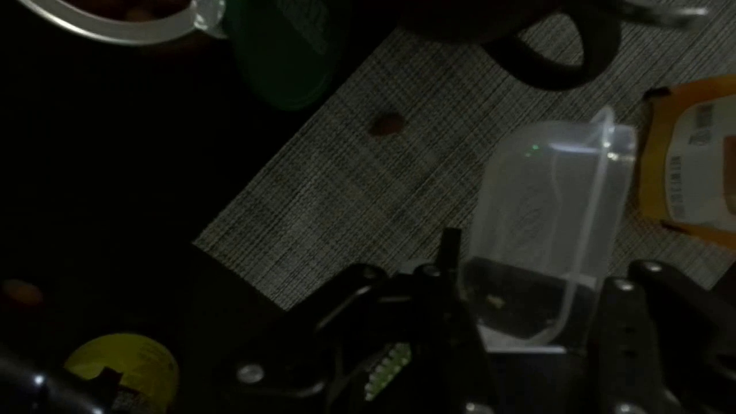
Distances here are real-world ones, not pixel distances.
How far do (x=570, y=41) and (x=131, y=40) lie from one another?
0.24 metres

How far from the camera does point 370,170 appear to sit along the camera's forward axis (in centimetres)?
24.2

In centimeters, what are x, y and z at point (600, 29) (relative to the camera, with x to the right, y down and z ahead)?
(8.4, -6.6, 15.4)

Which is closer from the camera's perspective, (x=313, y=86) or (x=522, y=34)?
(x=313, y=86)

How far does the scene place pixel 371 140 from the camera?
238mm

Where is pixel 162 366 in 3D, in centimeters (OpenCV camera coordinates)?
(-11.0, 8.3, 22.3)

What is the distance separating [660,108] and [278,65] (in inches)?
9.62

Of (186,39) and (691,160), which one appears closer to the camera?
(186,39)

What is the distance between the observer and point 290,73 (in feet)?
0.61

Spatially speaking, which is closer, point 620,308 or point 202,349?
point 620,308

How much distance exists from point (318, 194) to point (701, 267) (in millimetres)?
311

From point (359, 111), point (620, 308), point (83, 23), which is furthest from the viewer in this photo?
point (359, 111)

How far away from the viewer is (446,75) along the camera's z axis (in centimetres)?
24.1

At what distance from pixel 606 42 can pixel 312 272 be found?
182mm

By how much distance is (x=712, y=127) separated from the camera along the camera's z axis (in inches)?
9.22

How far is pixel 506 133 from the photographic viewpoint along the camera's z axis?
26.1 cm

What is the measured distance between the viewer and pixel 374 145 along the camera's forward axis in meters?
0.24

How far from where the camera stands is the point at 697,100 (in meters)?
0.25

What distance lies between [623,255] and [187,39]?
12.18 inches

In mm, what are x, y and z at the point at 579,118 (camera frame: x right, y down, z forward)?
(135, -58, 273)

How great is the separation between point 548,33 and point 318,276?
7.83 inches

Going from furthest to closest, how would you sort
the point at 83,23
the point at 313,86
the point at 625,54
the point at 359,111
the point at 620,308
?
the point at 625,54 → the point at 359,111 → the point at 313,86 → the point at 83,23 → the point at 620,308
